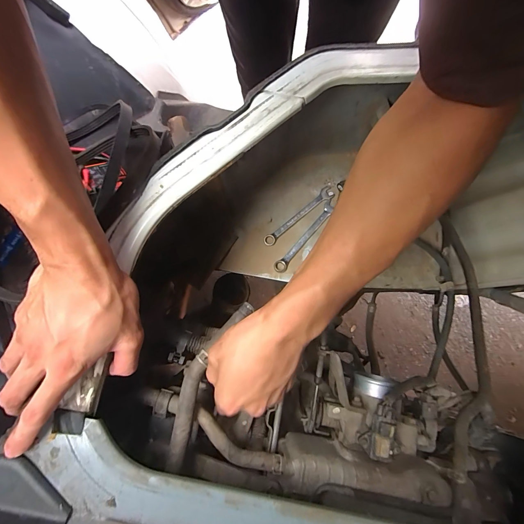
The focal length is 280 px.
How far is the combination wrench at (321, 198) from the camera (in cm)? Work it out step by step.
Opposite edges: (266, 244), (333, 188)
True span across the view ≈ 16.6 cm
Apparent span = sqrt((333 - 266)^2 + (244 - 188)^2) = 87 px
Depth = focal length * true span / apparent span = 280 * 16.6 / 87 = 53.4 cm
